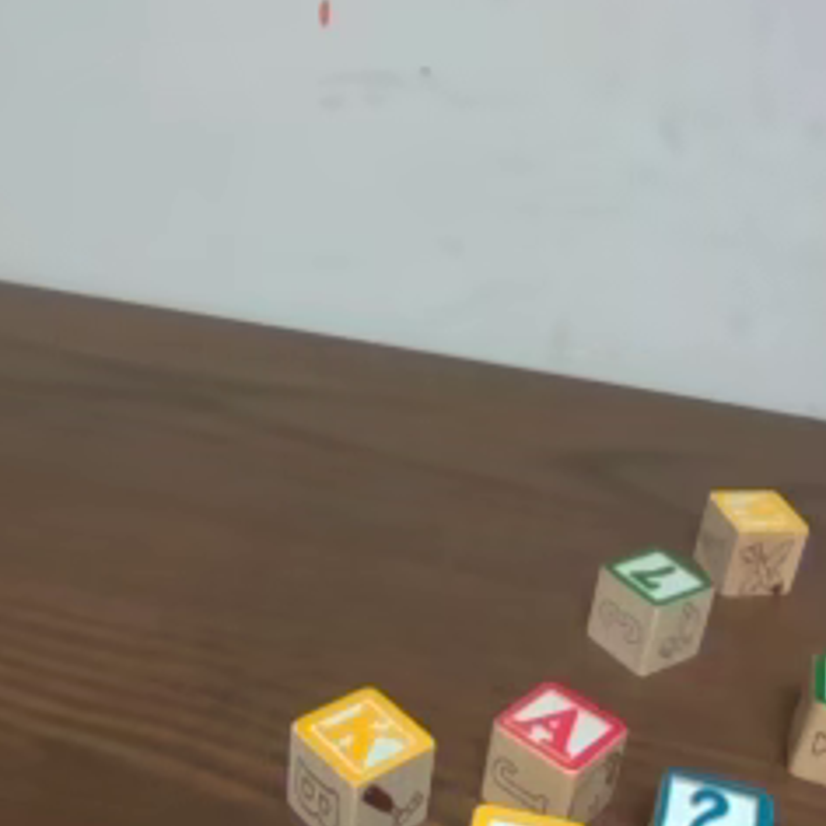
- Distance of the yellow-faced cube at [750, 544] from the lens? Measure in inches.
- 17.0 inches.
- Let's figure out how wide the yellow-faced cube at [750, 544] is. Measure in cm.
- 4.1 centimeters.
